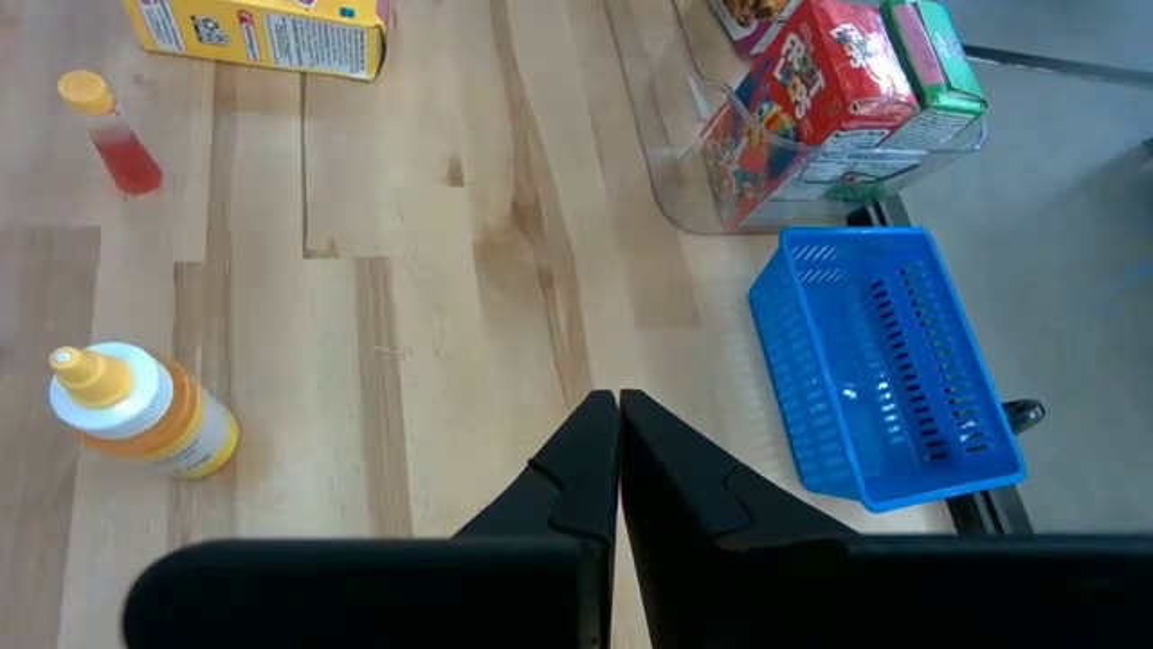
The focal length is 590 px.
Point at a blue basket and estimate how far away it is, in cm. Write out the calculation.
Position in the image: (903, 442)
Edges: (777, 391), (971, 336)
Span in the image = √((971 - 777)² + (391 - 336)²) = 202 px
Physical span ≈ 11.6 cm
Distance from the camera = focal length × physical span / span in the image = 590 × 11.6 / 202 = 33.9 cm
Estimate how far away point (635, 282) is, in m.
0.35
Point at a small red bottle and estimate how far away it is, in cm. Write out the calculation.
Position in the image: (130, 163)
Edges: (74, 73), (147, 191)
Span in the image = √((147 - 74)² + (191 - 73)²) = 139 px
Physical span ≈ 6.4 cm
Distance from the camera = focal length × physical span / span in the image = 590 × 6.4 / 139 = 27.2 cm
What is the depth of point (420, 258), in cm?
31.9
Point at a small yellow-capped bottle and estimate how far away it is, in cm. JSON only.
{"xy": [127, 395], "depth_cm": 17.3}
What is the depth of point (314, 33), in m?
0.31
